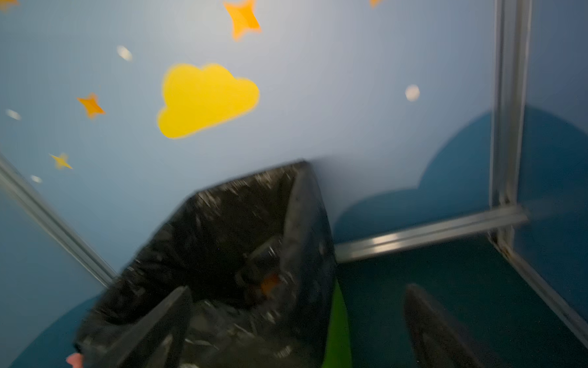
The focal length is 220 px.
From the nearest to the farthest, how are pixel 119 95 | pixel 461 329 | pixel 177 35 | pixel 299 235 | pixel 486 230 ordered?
pixel 461 329 → pixel 299 235 → pixel 177 35 → pixel 119 95 → pixel 486 230

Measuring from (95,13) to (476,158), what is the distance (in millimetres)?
842

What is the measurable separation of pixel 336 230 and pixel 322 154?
22.1 cm

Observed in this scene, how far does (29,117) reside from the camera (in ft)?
1.668

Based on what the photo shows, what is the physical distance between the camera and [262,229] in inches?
20.84

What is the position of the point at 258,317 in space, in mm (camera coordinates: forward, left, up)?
(217, 34, -119)

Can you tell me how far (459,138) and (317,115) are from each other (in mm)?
314

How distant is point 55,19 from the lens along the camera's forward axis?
1.354 ft

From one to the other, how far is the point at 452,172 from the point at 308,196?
39.3 cm

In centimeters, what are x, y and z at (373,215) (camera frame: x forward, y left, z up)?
(59.7, -21.1, -7.6)

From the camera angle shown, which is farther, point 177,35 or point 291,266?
point 177,35

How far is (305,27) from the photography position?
402mm

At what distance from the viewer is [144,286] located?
36.7cm

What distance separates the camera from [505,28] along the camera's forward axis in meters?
0.374

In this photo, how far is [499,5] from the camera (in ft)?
1.187

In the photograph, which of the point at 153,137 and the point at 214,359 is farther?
the point at 153,137

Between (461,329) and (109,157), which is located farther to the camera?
(109,157)

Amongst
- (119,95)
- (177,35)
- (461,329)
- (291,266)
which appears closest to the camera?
(461,329)

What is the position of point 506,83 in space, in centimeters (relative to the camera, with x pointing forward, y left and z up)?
(41.0, -39.7, 17.7)

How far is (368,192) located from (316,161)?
0.515 feet

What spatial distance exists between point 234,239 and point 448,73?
0.561 meters

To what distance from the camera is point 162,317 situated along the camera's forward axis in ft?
0.256

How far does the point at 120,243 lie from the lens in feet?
2.269
